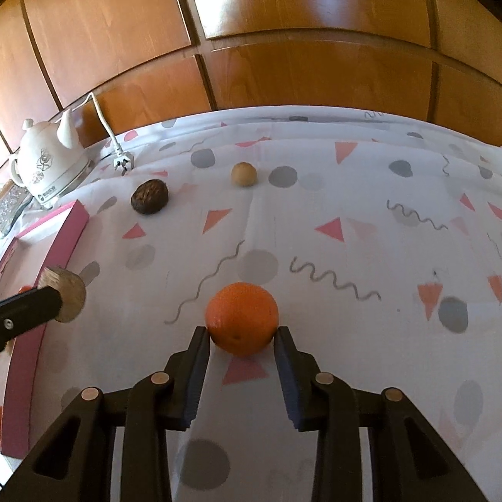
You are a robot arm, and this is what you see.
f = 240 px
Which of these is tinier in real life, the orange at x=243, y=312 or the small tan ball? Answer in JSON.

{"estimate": "small tan ball"}

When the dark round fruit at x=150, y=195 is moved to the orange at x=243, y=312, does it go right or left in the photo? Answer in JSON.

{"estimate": "right"}

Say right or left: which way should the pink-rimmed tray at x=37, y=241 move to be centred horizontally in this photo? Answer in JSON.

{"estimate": "right"}

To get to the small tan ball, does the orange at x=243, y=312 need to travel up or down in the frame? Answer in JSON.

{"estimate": "up"}

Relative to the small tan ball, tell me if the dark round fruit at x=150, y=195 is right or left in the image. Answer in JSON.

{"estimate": "left"}

